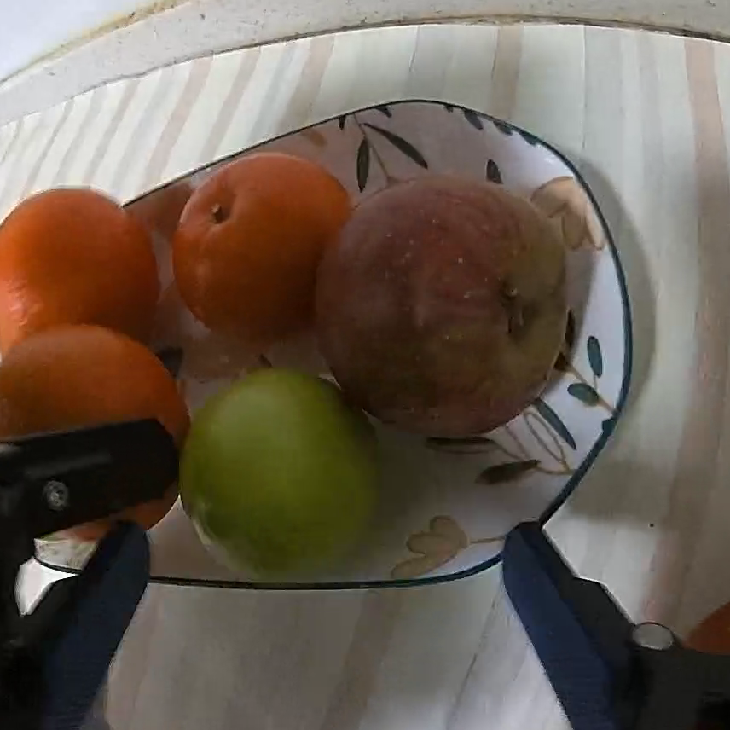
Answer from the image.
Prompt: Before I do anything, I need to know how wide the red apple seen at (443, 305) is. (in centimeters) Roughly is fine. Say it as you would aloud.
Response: Six centimetres

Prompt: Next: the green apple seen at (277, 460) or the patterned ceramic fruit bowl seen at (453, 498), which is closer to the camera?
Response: The green apple

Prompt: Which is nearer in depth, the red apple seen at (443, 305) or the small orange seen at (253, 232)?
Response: The red apple

